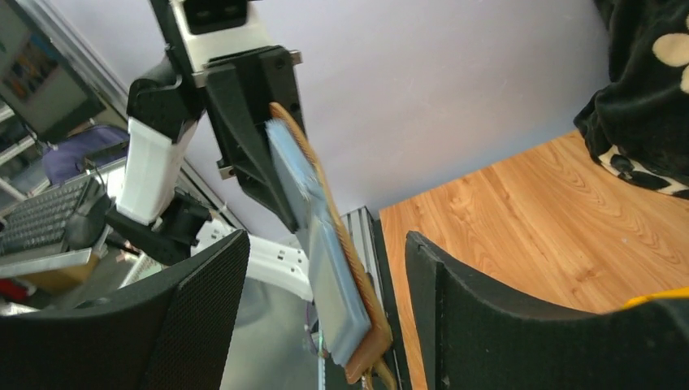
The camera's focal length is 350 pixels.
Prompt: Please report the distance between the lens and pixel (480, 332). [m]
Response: 0.069 m

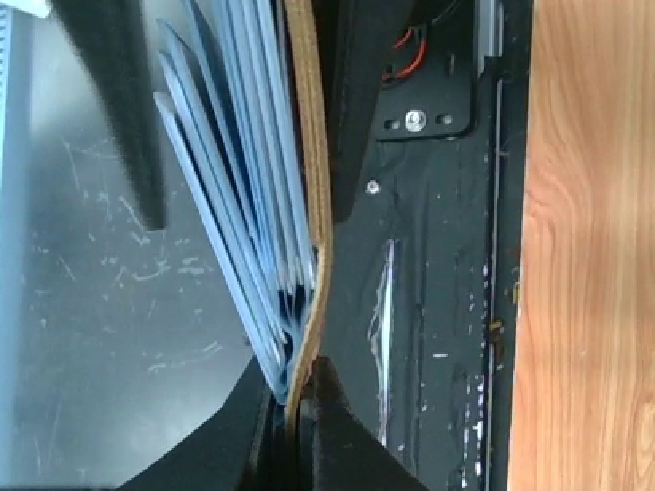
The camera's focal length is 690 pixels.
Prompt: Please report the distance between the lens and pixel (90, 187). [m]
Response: 0.585 m

